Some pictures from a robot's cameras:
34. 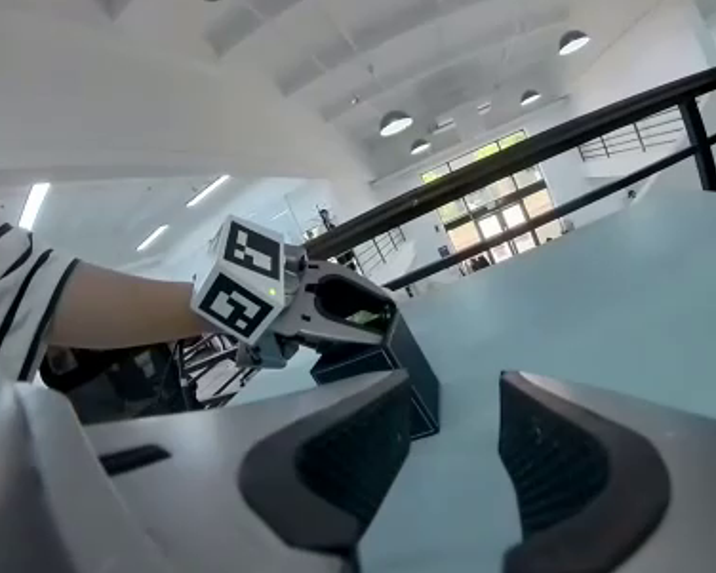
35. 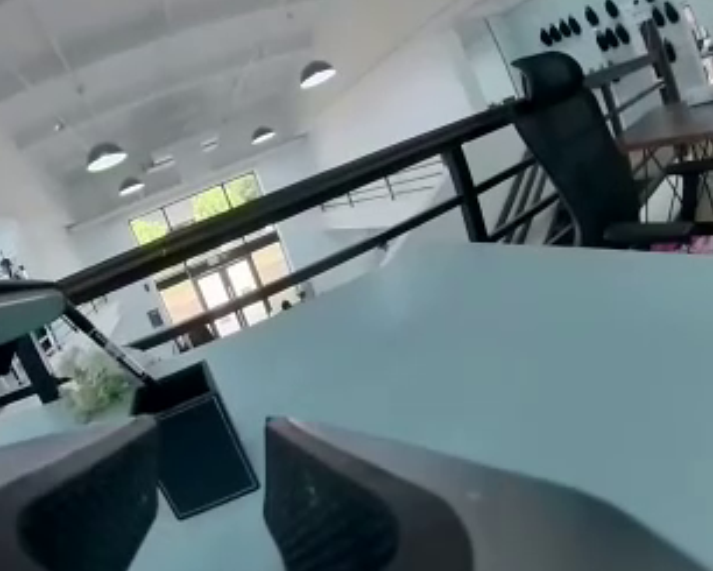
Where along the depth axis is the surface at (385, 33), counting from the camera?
467 cm
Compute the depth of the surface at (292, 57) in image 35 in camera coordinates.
549 cm
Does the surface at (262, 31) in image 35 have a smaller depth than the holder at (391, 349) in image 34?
no
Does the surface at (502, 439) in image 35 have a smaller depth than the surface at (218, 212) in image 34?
yes
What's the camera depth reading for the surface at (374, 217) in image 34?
86 cm
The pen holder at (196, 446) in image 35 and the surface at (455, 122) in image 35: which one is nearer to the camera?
the pen holder at (196, 446) in image 35
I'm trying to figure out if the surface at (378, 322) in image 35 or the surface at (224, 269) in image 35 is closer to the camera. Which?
the surface at (378, 322) in image 35
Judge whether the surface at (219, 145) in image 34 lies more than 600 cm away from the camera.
no
